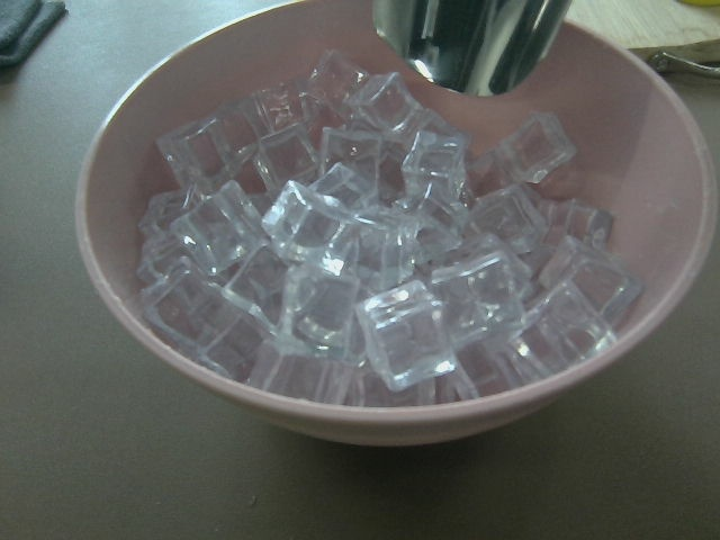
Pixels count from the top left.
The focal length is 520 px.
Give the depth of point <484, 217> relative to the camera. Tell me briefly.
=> Seen from the camera, point <484, 217> lies at a depth of 20.2 cm.
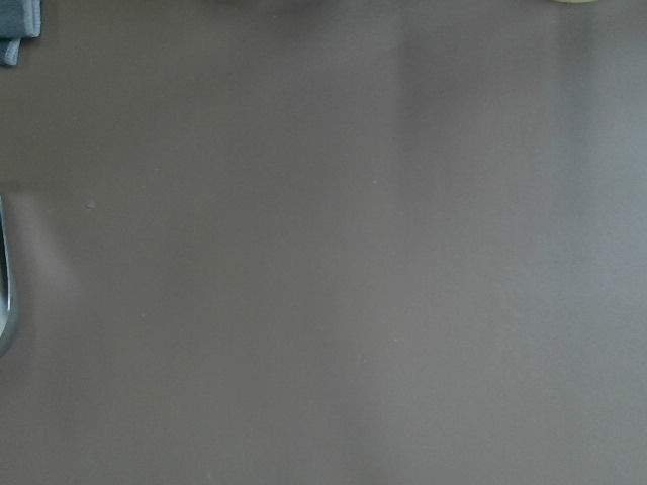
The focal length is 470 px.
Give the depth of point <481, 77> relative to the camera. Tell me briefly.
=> Seen from the camera, point <481, 77> lies at a depth of 34.9 cm.
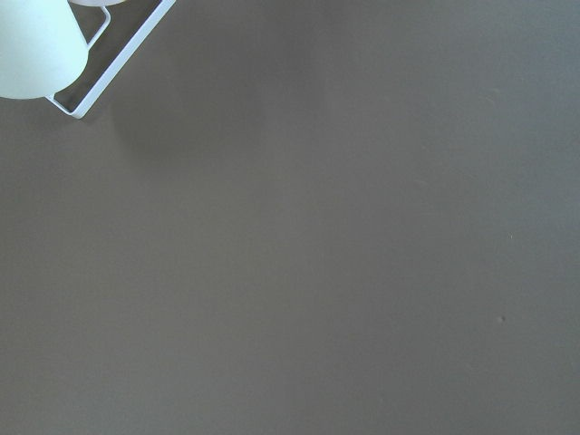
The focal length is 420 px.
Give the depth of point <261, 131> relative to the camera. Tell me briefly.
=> Seen from the camera, point <261, 131> lies at a depth of 35.9 cm.
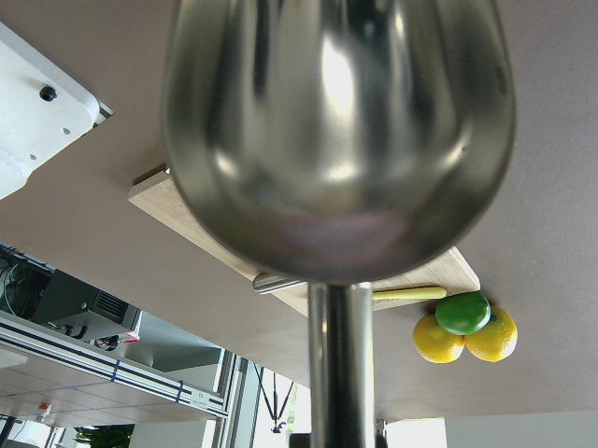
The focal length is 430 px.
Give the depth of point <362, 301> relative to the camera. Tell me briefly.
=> Seen from the camera, point <362, 301> lies at a depth of 10.0 cm.
